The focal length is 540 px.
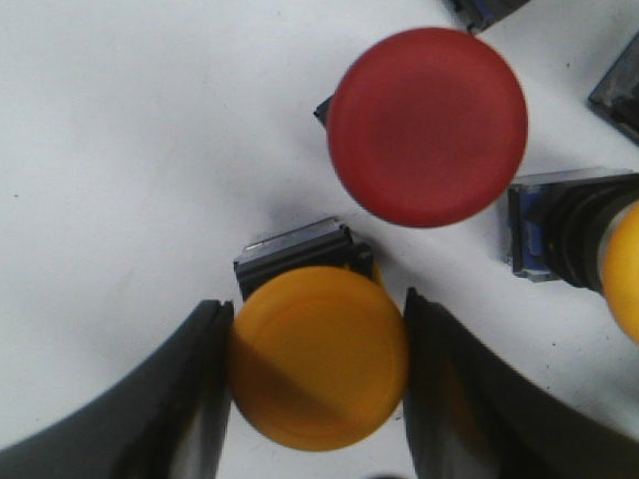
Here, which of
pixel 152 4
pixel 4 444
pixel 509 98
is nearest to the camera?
pixel 509 98

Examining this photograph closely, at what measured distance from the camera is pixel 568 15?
0.169 metres

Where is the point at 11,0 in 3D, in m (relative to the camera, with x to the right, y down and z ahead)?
(-0.097, -0.075, 0.168)

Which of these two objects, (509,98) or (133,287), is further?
(133,287)

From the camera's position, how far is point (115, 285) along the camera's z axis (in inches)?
7.29

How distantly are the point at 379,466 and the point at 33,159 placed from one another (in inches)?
6.25

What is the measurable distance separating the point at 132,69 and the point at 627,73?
0.152 metres

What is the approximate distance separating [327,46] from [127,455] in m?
0.139

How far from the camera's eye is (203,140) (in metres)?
0.176

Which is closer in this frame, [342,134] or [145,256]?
[342,134]

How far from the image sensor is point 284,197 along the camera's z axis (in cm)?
18.0

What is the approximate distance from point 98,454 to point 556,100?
0.543 feet

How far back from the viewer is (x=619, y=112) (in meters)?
0.162

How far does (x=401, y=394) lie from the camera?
0.113 metres

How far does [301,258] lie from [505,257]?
7.9cm

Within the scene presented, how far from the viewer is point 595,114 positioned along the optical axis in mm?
175

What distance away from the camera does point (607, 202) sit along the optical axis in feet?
0.432

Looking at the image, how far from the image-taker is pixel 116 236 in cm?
18.2

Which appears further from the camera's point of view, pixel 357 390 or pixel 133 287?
pixel 133 287

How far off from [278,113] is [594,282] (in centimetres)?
10.4

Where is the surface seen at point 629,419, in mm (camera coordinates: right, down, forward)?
(109, 63, 194)

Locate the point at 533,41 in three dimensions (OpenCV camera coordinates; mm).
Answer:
(68, -63, 170)

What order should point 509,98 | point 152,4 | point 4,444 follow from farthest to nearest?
point 4,444 > point 152,4 > point 509,98
